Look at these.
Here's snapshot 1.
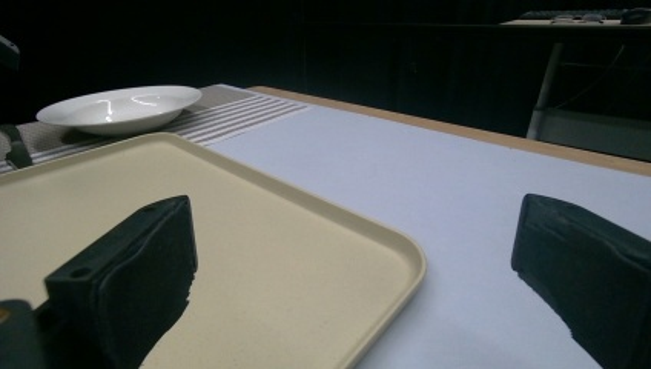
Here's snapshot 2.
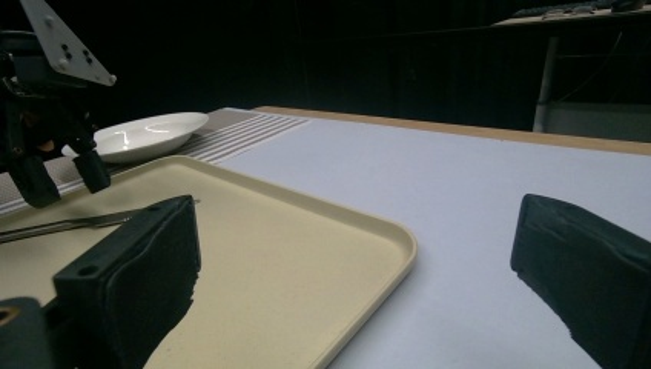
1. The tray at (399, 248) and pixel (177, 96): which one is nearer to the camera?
The tray at (399, 248) is closer to the camera.
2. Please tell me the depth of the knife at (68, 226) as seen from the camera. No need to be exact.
It's 0.32 m away.
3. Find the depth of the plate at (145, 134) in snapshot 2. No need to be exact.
Approximately 0.58 m.
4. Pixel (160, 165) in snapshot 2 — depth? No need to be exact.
Somewhere near 0.45 m.
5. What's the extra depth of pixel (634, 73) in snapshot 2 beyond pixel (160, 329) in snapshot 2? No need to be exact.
1.22 m, approximately.
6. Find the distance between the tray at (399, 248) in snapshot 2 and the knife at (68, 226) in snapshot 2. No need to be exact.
They're about 0.32 m apart.
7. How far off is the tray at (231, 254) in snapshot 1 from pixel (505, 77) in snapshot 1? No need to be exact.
Looks like 1.59 m.
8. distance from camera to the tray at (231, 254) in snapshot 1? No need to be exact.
Roughly 0.23 m.
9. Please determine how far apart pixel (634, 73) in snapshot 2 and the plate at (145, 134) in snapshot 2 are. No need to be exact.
Roughly 1.72 m in a straight line.
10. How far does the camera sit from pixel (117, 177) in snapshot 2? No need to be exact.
Pixel (117, 177) in snapshot 2 sits about 0.41 m away.
